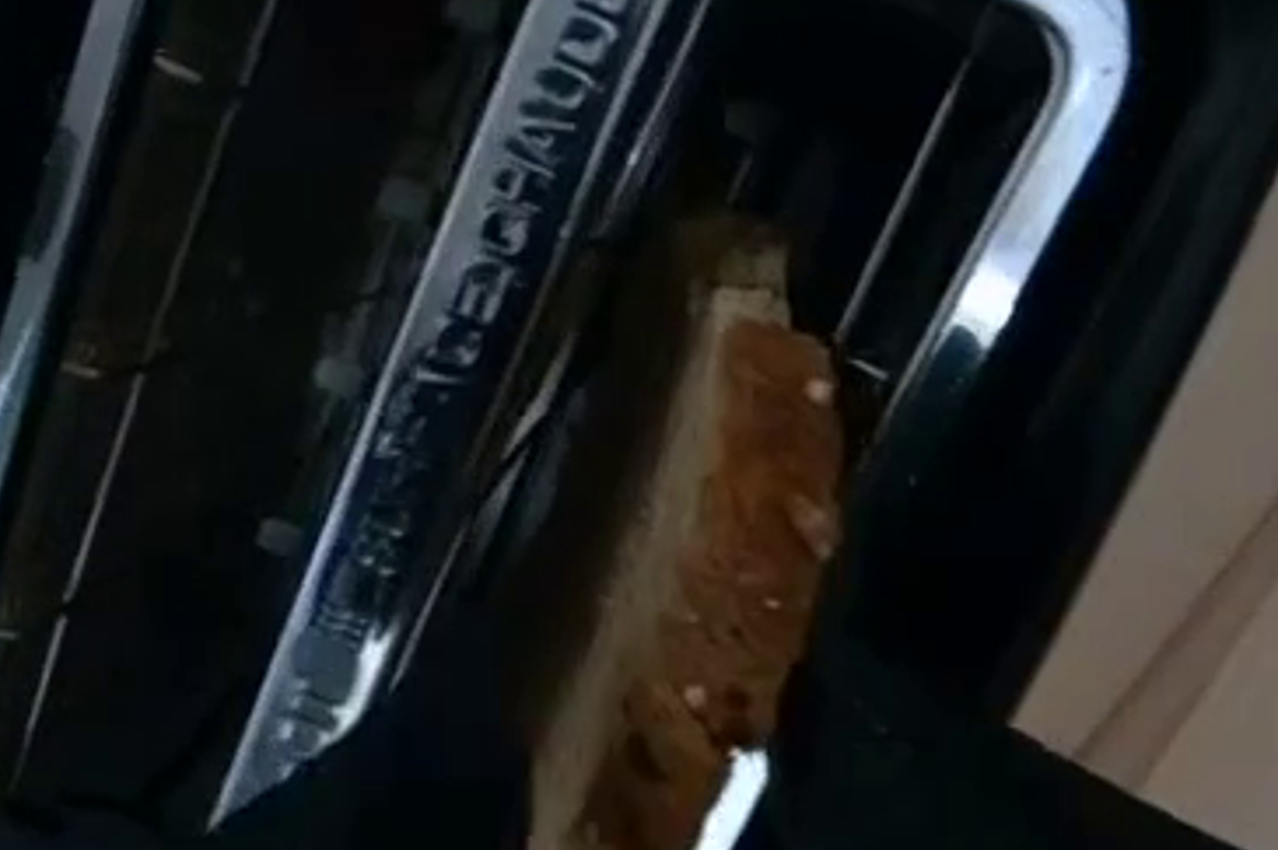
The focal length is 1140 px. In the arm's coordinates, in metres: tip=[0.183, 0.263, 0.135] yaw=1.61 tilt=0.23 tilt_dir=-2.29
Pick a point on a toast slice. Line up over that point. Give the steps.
Toast slice: at (705, 585)
Going straight down, the gripper lands at: (669, 666)
Error right in the picture: about 0.005 m
Error up in the picture: about 0.016 m
Picture right, in the arm's axes = (cos(yaw), sin(yaw)) = (cos(1.61), sin(1.61)) = (-0.039, 0.999)
Picture up, in the arm's axes = (-sin(yaw), cos(yaw)) = (-0.999, -0.039)
Move = error right * picture right + error up * picture up = 0.005 * (-0.039, 0.999) + 0.016 * (-0.999, -0.039) = (-0.016, 0.004) m
New position = tip + move = (0.183, 0.263) + (-0.016, 0.004) = (0.167, 0.267) m
Length of the move = sqrt((-0.016)^2 + 0.004^2) = 0.016 m
Already lined up (within 0.02 m)? 0.016 < 0.02, so yes
